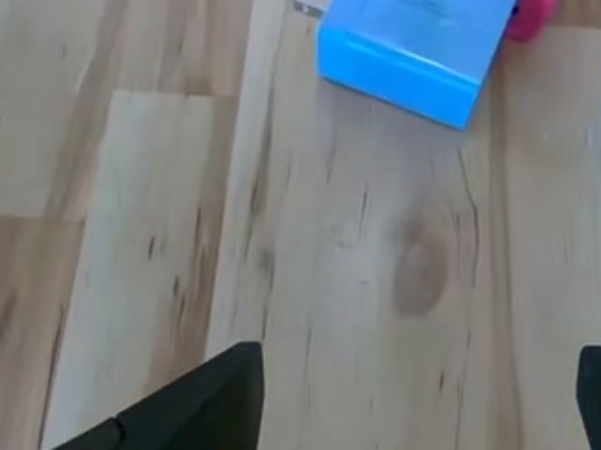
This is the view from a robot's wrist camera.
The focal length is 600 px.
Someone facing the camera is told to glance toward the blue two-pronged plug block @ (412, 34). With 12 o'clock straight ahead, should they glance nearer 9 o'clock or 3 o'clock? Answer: 9 o'clock
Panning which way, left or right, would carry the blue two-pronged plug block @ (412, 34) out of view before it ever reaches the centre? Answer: left
